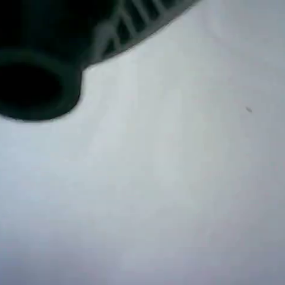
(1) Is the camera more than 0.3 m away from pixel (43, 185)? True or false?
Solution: False.
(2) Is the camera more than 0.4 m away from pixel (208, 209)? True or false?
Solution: False.
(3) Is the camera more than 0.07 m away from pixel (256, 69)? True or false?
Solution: True.
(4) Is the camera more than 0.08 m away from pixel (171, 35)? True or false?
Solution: True.
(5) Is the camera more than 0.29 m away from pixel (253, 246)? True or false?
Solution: False.
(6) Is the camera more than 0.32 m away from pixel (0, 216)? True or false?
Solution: False.
